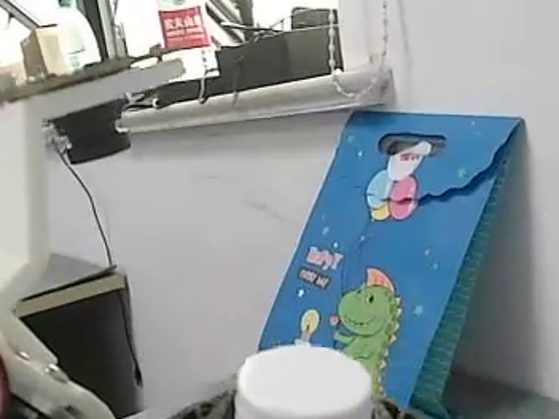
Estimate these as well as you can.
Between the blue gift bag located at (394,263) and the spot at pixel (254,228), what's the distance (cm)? 38.2cm
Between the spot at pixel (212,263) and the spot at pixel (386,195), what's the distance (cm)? 46.8cm
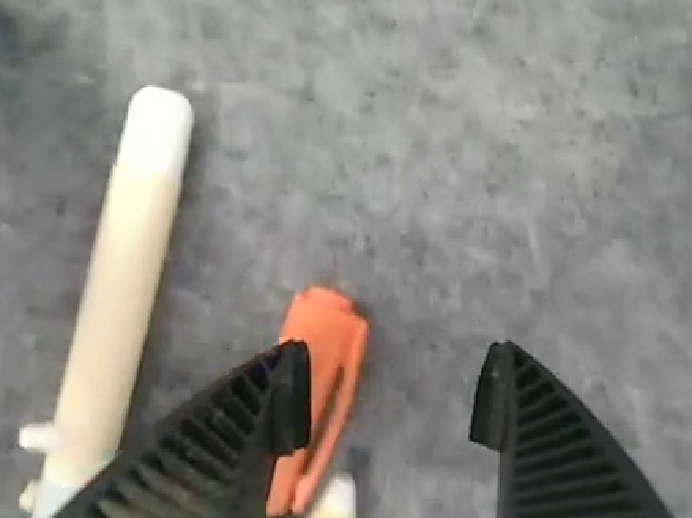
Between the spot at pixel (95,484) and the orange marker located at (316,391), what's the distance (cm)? 4.7cm
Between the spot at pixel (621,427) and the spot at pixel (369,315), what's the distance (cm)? 5.2cm
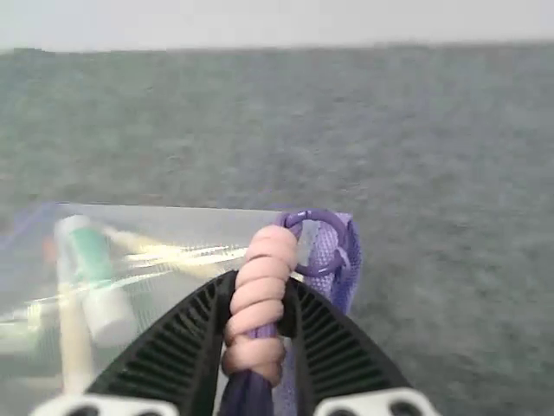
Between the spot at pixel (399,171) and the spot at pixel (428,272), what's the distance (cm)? 8.8cm
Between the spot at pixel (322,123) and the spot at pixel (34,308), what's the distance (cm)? 24.5cm
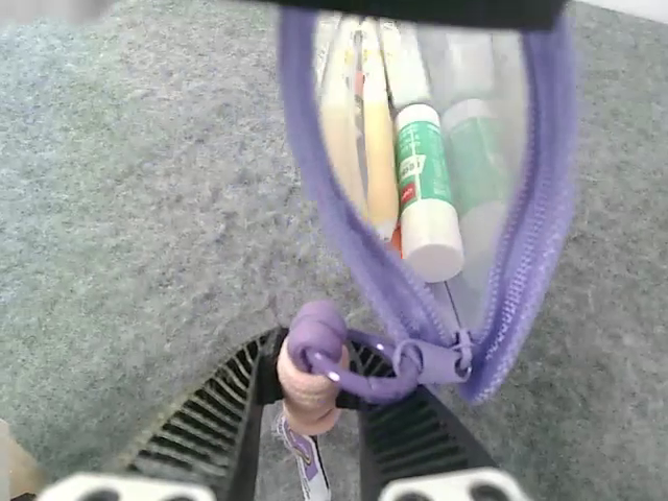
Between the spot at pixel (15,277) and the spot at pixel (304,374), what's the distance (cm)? 25.2cm
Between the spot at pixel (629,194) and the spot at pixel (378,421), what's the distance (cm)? 26.2cm
